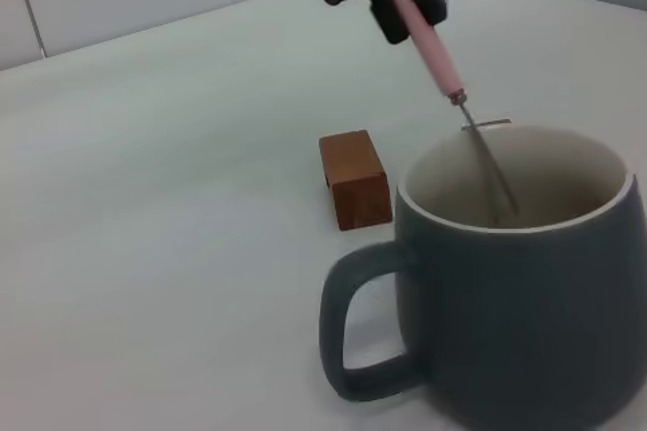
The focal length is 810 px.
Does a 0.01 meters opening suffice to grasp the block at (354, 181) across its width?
No.

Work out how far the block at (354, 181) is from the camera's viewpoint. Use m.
0.418 meters.

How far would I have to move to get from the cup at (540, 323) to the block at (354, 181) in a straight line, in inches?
6.4 inches.

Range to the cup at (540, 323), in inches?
10.5 inches.

